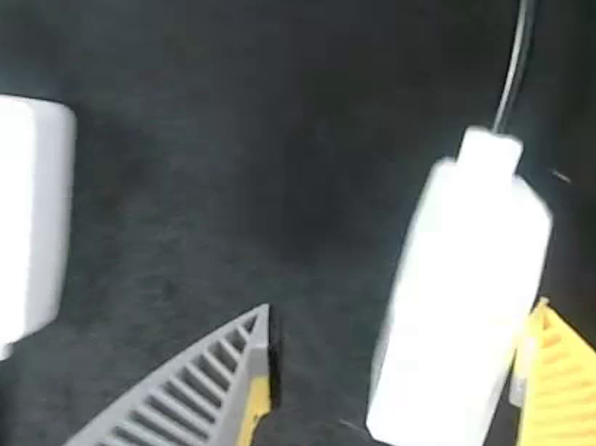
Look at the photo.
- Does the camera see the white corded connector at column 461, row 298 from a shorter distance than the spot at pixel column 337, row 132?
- Yes.
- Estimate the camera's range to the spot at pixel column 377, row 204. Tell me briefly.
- Its depth is about 13.8 centimeters.
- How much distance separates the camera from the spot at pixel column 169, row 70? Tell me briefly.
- Roughly 13.9 centimeters.
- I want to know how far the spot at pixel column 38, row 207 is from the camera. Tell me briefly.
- The spot at pixel column 38, row 207 sits about 13.1 centimeters away.
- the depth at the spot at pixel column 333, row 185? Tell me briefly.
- The spot at pixel column 333, row 185 sits about 13.9 centimeters away.
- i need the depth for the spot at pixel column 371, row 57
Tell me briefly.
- Roughly 13.5 centimeters.
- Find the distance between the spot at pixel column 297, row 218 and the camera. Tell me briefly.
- It's roughly 14.0 centimeters from the lens.
